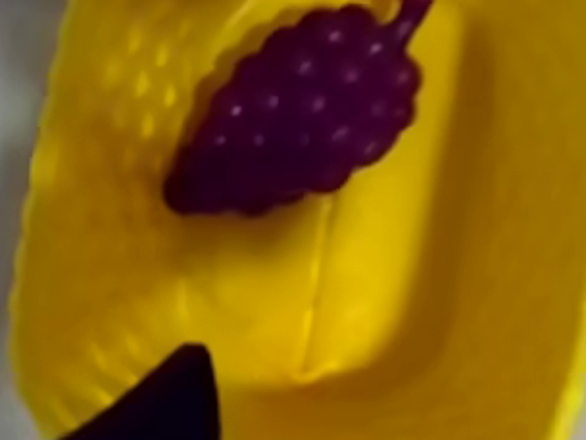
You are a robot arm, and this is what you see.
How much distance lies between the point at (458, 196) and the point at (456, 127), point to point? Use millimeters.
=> approx. 31 mm
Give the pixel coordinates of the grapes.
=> (302, 108)
